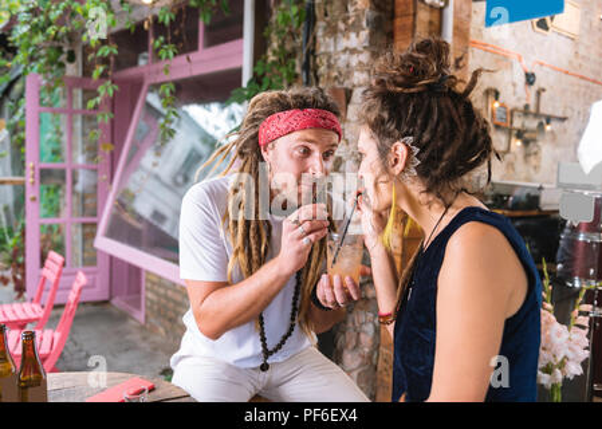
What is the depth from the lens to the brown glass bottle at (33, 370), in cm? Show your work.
Edges: (30, 330), (33, 402)
True size across the line of sight ≈ 17.4 cm
Size in pixels = √((33 - 30)² + (402 - 330)²) = 72 px
Focal length ≈ 490 px
Distance = focal length × true size / size in pixels = 490 × 17.4 / 72 = 118.4 cm
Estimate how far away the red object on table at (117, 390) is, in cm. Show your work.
Edges: (89, 402), (143, 378)
True size across the line of sight ≈ 15.3 cm
Size in pixels = √((143 - 89)² + (402 - 378)²) = 59 px
Distance = focal length × true size / size in pixels = 490 × 15.3 / 59 = 127.1 cm
